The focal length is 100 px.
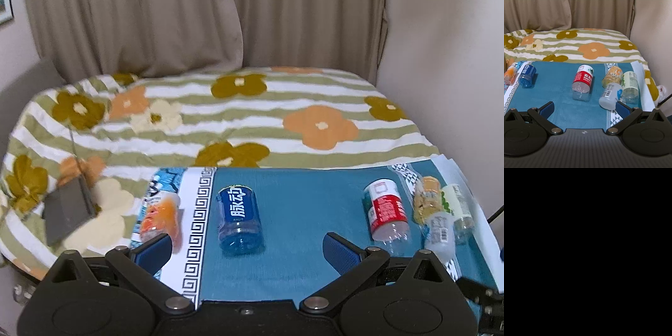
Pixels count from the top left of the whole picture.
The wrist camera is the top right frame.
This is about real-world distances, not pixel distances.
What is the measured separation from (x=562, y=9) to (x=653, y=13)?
111.2 cm

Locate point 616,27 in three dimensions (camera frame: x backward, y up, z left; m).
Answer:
(-1.258, 0.858, -0.444)

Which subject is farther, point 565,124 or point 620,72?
point 620,72

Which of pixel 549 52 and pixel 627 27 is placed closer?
pixel 549 52

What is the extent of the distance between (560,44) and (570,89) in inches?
28.34

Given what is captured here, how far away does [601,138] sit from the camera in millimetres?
51

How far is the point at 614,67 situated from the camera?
14.05 inches

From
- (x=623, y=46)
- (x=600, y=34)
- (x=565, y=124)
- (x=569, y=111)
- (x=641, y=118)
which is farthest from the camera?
(x=600, y=34)

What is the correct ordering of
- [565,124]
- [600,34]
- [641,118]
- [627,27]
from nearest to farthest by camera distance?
[641,118] → [565,124] → [600,34] → [627,27]

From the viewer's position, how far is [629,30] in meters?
1.18

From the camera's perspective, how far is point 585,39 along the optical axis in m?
0.95

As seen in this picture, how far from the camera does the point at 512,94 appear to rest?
325 millimetres

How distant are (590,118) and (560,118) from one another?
9.5 cm

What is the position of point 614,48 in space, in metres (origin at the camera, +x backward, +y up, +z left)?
(-0.869, 0.344, -0.255)

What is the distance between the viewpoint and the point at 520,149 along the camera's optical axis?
0.110 feet

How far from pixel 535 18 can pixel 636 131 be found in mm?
1710

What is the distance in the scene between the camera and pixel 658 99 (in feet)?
1.68

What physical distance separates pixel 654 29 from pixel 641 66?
0.68m

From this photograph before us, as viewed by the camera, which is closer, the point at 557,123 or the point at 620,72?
the point at 557,123

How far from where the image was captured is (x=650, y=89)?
19.65 inches

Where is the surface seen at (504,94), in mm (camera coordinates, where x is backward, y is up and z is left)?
(-319, -57, 381)

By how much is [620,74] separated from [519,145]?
0.35m

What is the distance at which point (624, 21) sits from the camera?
1.15 m
